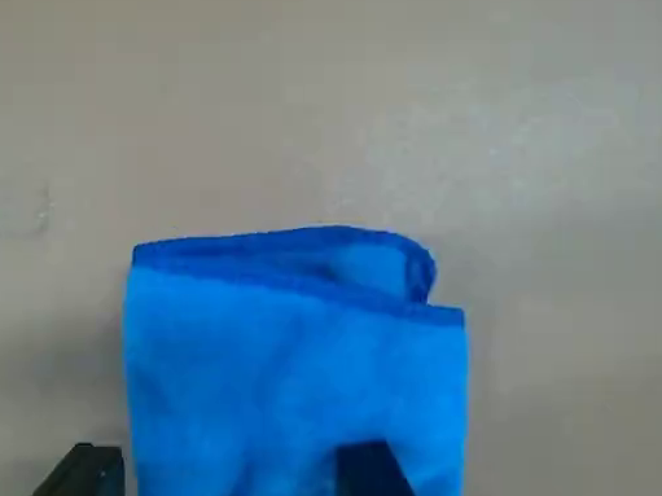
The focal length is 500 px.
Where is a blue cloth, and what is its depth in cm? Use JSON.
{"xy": [296, 408], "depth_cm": 14.3}
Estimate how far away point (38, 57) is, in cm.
18.0
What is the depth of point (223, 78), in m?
0.176
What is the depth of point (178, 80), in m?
0.177
